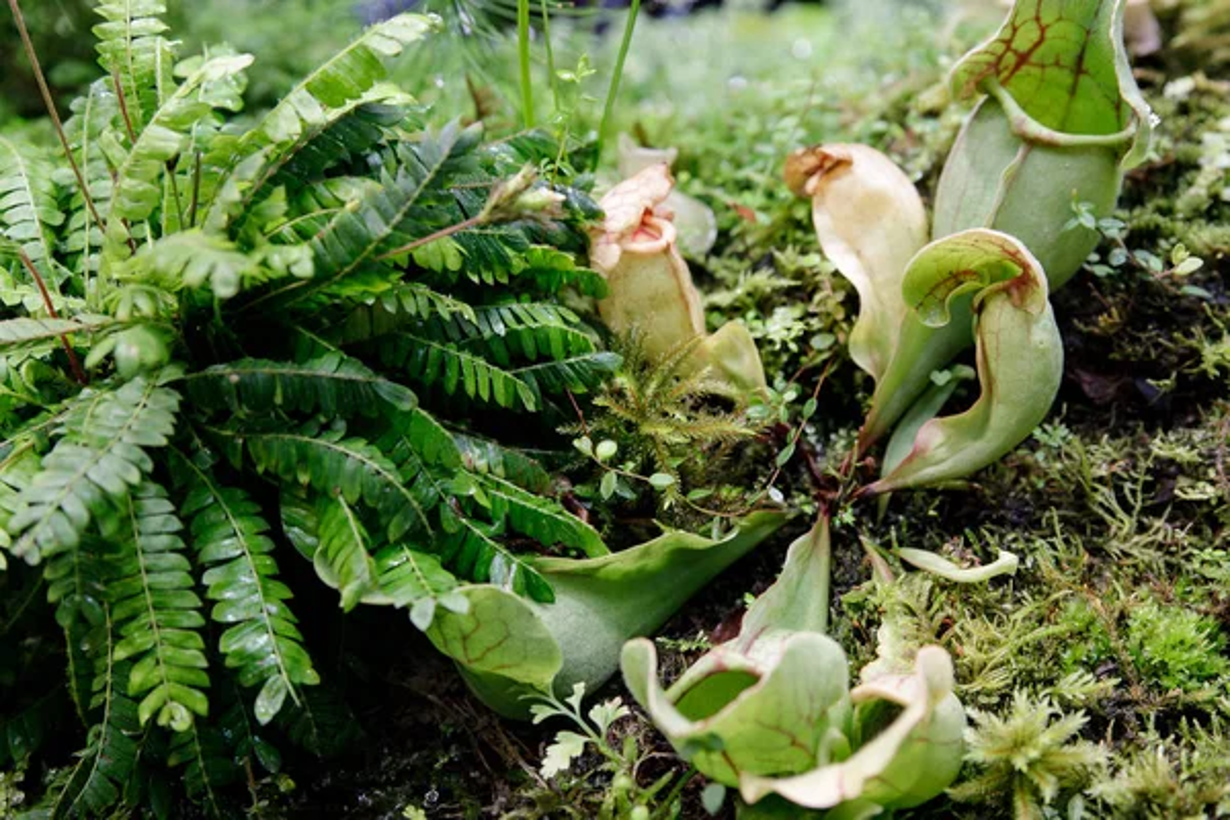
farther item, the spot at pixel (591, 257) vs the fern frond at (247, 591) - The spot at pixel (591, 257)
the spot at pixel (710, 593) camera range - 0.476 m
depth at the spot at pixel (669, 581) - 0.452 m
